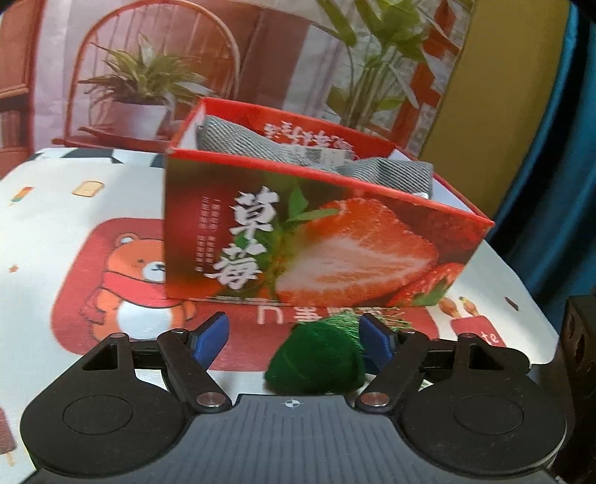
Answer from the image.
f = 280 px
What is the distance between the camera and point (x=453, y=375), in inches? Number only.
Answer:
2.5
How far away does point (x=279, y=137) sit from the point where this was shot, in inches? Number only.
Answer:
14.1
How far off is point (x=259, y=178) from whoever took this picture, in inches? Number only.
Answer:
6.4
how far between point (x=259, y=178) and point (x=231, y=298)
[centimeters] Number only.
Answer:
10.7
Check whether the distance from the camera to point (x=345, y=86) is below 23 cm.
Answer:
No.
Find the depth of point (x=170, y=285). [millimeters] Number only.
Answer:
202
